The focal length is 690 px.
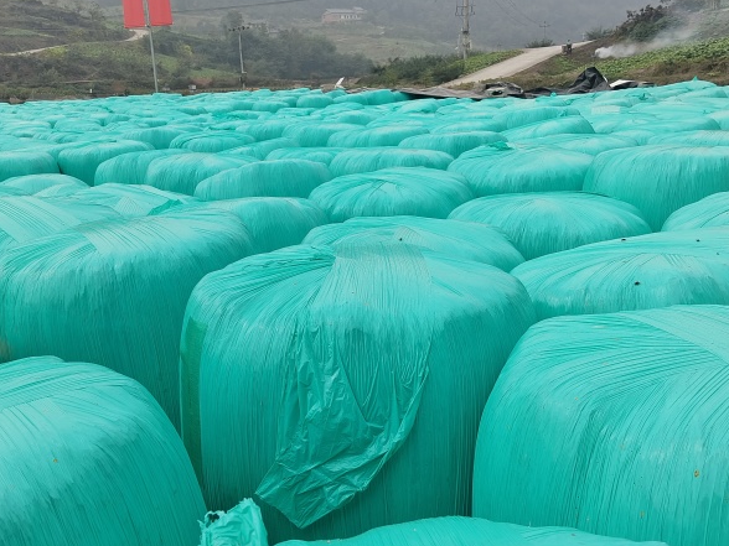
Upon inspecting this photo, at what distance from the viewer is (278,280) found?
5.48 ft

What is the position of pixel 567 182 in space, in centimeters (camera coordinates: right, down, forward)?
(101, -45, 355)

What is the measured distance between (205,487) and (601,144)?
3.41 m

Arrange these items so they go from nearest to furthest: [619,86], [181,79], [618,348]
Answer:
[618,348] → [619,86] → [181,79]

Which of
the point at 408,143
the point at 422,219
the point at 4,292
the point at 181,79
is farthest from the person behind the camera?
the point at 181,79

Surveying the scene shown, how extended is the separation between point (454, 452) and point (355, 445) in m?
0.24

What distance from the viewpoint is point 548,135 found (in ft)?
16.9

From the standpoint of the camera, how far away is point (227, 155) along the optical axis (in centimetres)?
482

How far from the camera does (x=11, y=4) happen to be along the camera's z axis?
45.0 metres

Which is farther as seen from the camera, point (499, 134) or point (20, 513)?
point (499, 134)

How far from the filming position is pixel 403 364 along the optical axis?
146 centimetres

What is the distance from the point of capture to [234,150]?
16.9 ft

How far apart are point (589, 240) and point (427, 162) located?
5.51 ft

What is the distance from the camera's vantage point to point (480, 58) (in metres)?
33.1

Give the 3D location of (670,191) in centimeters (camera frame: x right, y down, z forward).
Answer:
(138, -37, 325)

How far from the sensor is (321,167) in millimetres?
3920

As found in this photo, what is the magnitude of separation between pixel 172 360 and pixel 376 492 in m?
0.83

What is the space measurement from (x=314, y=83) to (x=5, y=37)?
59.9 feet

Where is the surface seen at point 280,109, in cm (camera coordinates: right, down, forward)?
(-139, -271, 1137)

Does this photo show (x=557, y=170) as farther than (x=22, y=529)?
Yes

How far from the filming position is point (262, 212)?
2597 millimetres

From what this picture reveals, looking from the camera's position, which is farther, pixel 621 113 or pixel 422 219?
pixel 621 113

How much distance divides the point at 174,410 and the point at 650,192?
236cm
